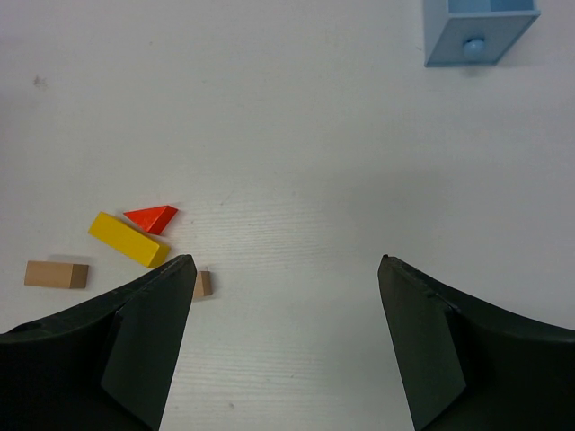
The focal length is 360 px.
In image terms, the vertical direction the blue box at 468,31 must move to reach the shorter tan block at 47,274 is down.
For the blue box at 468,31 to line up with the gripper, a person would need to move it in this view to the left.
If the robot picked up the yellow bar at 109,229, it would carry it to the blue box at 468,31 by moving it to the right in the frame.
